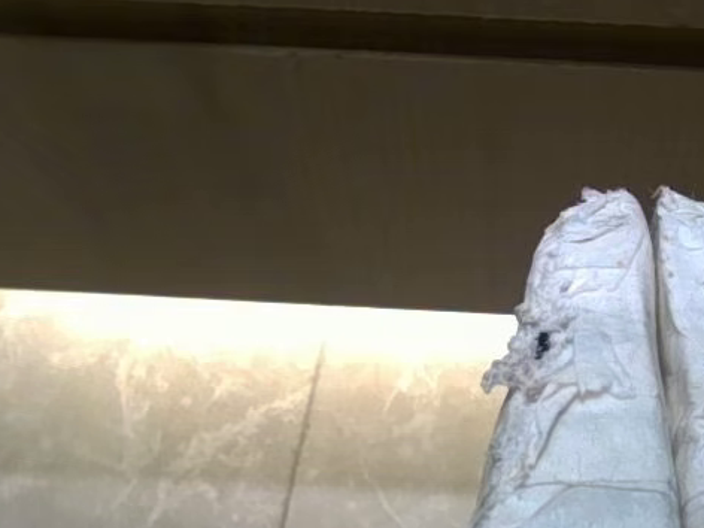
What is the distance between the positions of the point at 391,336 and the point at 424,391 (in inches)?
3.00

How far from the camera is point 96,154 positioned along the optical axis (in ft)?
2.27

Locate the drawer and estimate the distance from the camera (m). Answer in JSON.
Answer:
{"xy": [276, 161], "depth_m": 0.667}

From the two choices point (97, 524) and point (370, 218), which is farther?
point (97, 524)

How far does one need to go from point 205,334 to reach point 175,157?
402 millimetres

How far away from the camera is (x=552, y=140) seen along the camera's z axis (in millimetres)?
604

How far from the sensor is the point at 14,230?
0.78m

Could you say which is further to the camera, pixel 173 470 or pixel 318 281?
pixel 173 470

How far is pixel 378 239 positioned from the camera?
28.27 inches

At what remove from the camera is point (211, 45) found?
598 millimetres

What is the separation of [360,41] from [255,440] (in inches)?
20.03

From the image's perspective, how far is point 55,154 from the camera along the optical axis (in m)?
0.70

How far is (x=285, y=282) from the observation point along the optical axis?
0.78 metres

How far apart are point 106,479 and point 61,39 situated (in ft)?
1.63

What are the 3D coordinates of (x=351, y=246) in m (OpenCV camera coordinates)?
(0.001, -0.013, 0.730)

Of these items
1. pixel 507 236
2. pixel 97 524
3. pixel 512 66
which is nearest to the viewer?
pixel 512 66

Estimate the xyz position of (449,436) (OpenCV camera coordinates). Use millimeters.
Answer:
(96, 170, 943)

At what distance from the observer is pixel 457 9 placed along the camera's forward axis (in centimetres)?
53.7
